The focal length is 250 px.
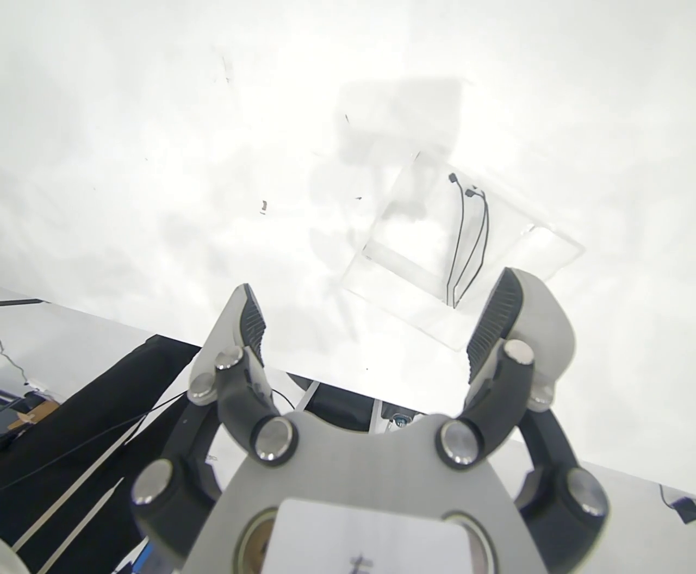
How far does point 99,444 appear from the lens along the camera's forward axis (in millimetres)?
527

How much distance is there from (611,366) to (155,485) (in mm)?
278

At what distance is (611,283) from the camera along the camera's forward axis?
0.159 m

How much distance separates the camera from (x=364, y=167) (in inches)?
6.19

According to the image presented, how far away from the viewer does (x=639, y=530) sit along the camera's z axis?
142.3 centimetres

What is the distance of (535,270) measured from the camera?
166 mm

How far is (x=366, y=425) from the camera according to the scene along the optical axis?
2.208 feet

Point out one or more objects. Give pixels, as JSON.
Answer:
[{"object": "clear flat tray", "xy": [404, 262]}]

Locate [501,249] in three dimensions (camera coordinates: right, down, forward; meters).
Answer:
(0.090, -0.013, 0.164)

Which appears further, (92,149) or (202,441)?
(92,149)

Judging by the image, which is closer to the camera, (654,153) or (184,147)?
(654,153)

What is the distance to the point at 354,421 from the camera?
70.6 centimetres

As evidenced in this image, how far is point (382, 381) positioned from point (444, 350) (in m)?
0.087

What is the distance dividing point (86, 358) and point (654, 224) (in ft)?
10.761

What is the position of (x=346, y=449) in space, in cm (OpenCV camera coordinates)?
(-0.5, 4.1, 5.5)

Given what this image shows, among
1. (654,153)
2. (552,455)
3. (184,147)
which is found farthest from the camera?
(184,147)

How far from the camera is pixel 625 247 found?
0.147 m

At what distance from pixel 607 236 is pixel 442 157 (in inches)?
4.31
